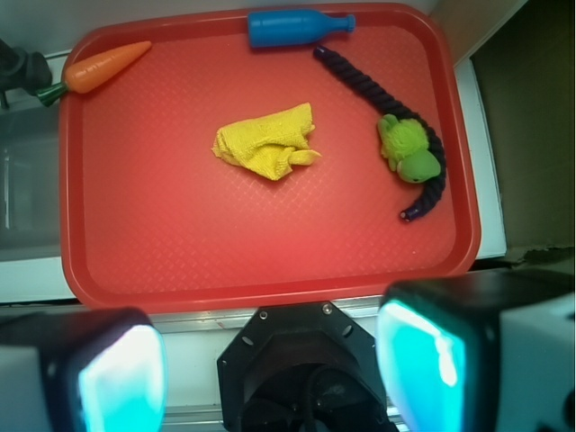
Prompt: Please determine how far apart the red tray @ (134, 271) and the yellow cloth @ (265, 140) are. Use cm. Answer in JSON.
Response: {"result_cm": 18.1}

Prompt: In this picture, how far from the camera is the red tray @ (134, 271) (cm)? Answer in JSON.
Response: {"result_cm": 28.9}

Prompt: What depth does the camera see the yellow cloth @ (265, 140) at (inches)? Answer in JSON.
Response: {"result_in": 11.1}

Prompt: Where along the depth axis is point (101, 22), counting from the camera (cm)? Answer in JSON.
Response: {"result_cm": 28.9}

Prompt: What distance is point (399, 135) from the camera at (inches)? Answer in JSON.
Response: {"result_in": 11.2}

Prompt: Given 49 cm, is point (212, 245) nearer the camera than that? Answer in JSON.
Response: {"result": true}

